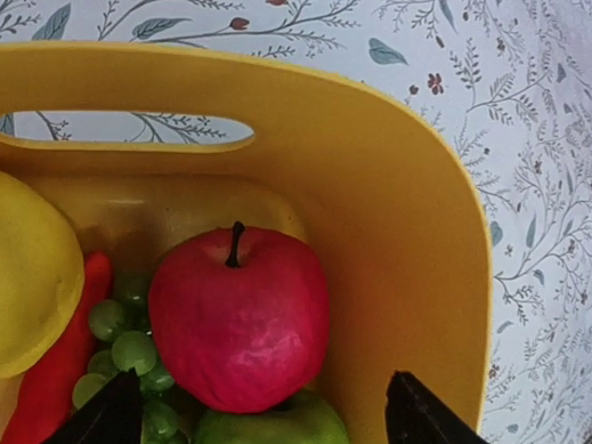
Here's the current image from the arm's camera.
Moving the green apple at x=256, y=441 only sideways to close the gap with the grapes at x=123, y=350, does it go right or left?
left
Told to pick the object farther right in the photo, which should the robot choose: the green apple at x=256, y=441 or the grapes at x=123, y=350?
the green apple
